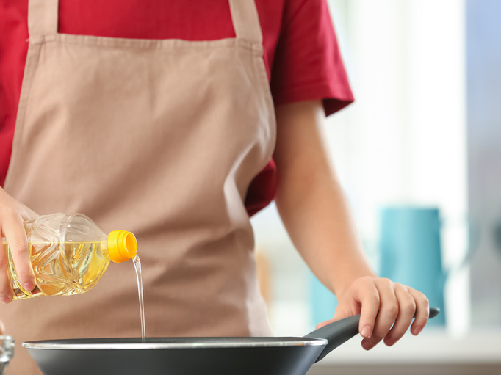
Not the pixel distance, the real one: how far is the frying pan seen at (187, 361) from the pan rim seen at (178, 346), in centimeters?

2.6 centimetres

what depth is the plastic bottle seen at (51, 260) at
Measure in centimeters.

113.6 centimetres

